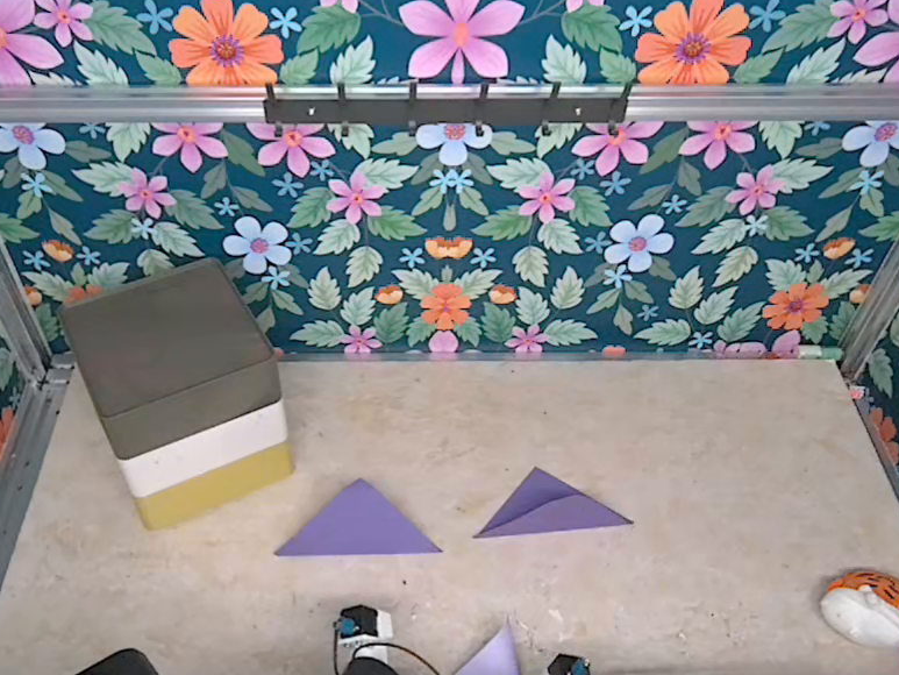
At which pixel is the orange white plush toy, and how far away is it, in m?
(868, 606), 0.908 m
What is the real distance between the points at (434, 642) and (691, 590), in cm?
31.0
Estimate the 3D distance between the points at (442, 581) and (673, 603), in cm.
26.9
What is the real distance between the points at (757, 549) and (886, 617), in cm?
16.1
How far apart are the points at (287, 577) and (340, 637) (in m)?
0.188
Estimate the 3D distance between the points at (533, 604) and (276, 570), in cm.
30.5
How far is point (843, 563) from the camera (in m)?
1.021
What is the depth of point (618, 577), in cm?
101.9
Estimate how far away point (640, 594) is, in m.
0.993
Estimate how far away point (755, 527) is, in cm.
105.9
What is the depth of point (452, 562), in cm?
102.0
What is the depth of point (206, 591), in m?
0.997
